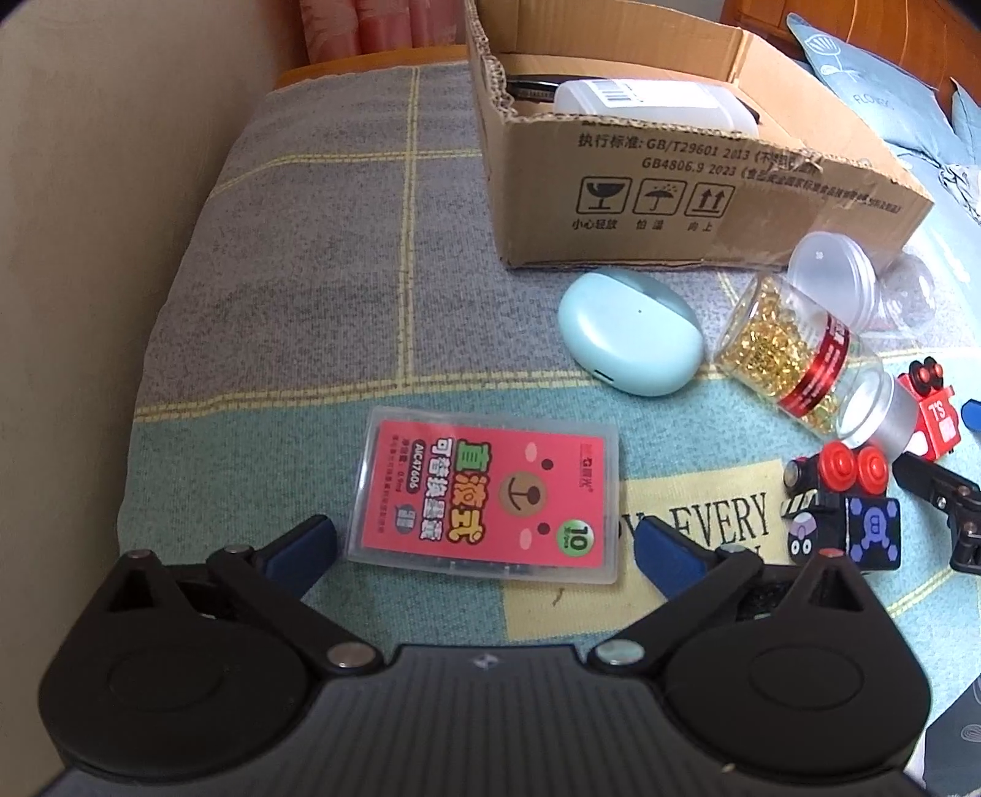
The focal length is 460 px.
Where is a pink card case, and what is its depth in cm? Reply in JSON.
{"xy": [487, 500], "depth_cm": 14.4}
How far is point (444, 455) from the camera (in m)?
0.150
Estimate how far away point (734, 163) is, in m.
0.138
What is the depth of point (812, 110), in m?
0.213
